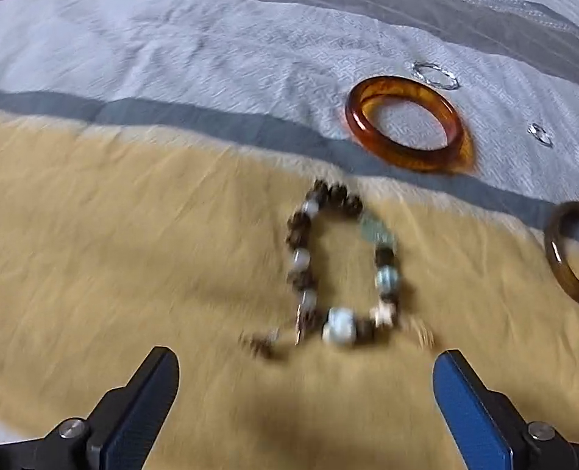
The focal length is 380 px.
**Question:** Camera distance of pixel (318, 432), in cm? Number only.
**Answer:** 13.0

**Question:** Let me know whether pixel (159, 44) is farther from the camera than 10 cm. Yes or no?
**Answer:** yes

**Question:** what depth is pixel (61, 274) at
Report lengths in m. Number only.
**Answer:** 0.150

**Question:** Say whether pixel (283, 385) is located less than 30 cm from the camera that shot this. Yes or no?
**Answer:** yes

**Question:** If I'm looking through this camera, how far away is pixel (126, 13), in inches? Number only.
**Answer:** 11.0

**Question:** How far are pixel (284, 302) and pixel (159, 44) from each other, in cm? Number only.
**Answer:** 21.8

